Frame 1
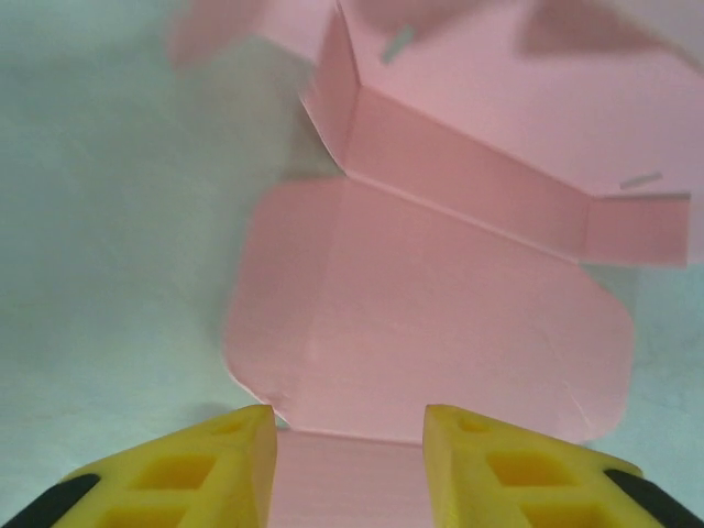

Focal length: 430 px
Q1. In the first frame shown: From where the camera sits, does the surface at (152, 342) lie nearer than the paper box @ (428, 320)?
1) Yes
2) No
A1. 1

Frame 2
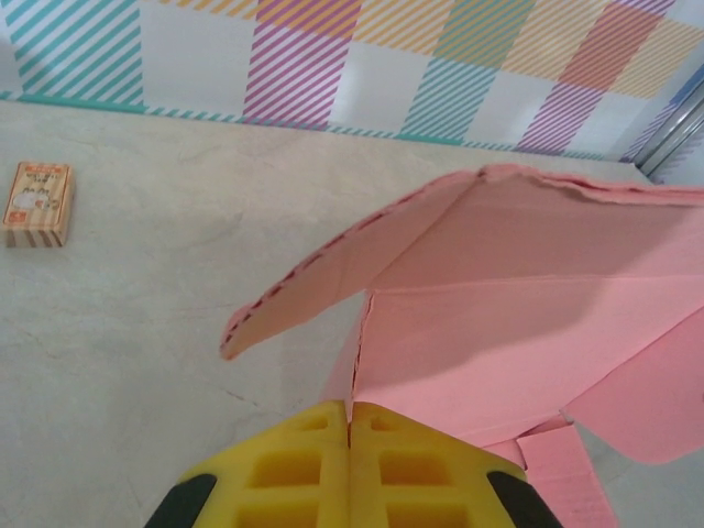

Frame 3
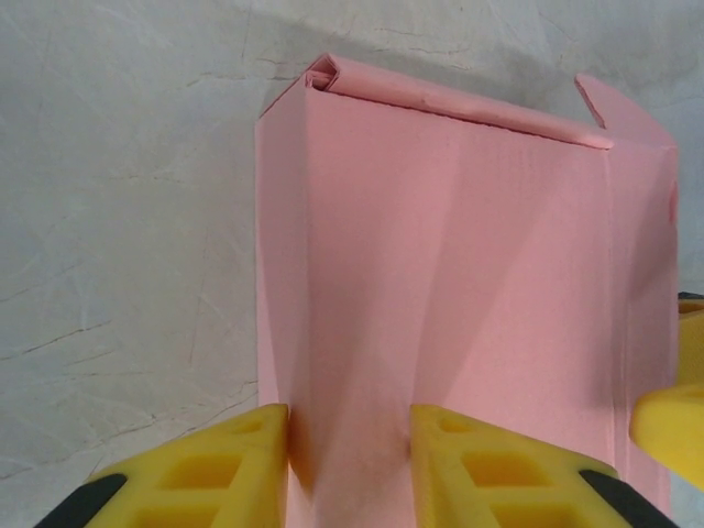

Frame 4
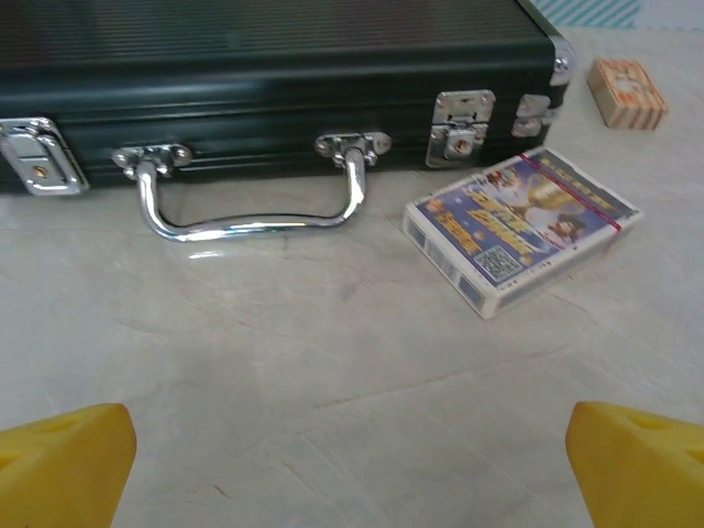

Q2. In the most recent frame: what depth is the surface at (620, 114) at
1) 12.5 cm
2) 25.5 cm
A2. 2

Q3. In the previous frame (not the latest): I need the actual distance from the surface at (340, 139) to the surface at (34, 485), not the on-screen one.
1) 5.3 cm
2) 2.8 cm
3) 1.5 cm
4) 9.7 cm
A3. 4

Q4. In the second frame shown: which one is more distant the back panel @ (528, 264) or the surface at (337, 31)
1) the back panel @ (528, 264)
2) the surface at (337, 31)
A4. 2

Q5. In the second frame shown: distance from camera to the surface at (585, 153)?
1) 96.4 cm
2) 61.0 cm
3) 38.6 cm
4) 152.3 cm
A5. 2

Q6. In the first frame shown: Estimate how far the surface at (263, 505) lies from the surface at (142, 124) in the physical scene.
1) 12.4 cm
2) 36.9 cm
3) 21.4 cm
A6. 1

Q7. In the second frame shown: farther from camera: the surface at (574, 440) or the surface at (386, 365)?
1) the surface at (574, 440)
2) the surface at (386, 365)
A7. 1

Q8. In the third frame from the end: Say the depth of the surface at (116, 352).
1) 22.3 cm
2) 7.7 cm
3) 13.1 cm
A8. 1

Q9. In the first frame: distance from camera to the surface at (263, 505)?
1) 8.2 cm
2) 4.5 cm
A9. 1

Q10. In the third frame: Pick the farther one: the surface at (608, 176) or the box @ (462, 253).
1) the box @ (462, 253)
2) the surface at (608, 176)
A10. 2

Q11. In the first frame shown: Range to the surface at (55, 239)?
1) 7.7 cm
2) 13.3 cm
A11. 2

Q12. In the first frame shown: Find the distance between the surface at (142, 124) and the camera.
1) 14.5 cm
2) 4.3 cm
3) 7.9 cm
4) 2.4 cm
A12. 1

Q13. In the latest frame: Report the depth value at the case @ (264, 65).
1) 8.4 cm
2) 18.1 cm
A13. 2

